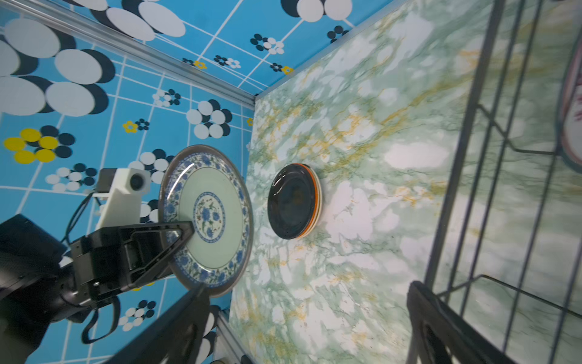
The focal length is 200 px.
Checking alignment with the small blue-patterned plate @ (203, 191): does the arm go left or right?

left

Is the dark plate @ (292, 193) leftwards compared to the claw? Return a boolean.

true

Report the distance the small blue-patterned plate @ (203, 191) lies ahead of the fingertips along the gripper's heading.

0.141 metres

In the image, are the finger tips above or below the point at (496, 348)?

above

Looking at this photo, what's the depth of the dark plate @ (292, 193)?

0.444 metres

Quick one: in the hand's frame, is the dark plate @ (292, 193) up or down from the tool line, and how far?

0.138 metres down

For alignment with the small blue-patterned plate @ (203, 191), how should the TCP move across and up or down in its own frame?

0.117 metres left, 0.030 metres down

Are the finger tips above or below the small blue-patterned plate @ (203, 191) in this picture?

below

